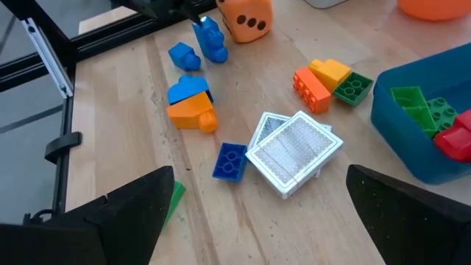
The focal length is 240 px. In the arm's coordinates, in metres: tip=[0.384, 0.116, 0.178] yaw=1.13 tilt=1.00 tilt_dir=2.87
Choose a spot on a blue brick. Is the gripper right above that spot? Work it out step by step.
Blue brick: pixel (231, 162)
Going straight down, the gripper lands at: (288, 246)
Offset right in the picture ≈ -0.056 m
Offset up in the picture ≈ 0.093 m
Picture right, in the arm's axes = (cos(yaw), sin(yaw)) = (cos(1.13), sin(1.13)) = (0.427, 0.904)
Picture up, in the arm's axes = (-sin(yaw), cos(yaw)) = (-0.904, 0.427)
Move = offset right × picture right + offset up × picture up = -0.056 × (0.427, 0.904) + 0.093 × (-0.904, 0.427) = (-0.108, -0.011) m
New position = tip + move = (0.384, 0.116) + (-0.108, -0.011) = (0.276, 0.105) m
Length of the move = √((-0.108)² + (-0.011)²) = 0.109 m
Lined up (within 0.02 m)? 0.109 ≥ 0.02, so no
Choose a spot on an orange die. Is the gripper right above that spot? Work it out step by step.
Orange die: pixel (247, 14)
Going straight down, the gripper lands at: (288, 246)
Offset right in the picture ≈ -0.019 m
Offset up in the picture ≈ 0.354 m
Picture right, in the arm's axes = (cos(yaw), sin(yaw)) = (cos(1.13), sin(1.13)) = (0.427, 0.904)
Picture up, in the arm's axes = (-sin(yaw), cos(yaw)) = (-0.904, 0.427)
Move = offset right × picture right + offset up × picture up = -0.019 × (0.427, 0.904) + 0.354 × (-0.904, 0.427) = (-0.328, 0.134) m
New position = tip + move = (0.384, 0.116) + (-0.328, 0.134) = (0.056, 0.250) m
Length of the move = √((-0.328)² + 0.134²) = 0.354 m
Lined up (within 0.02 m)? 0.354 ≥ 0.02, so no
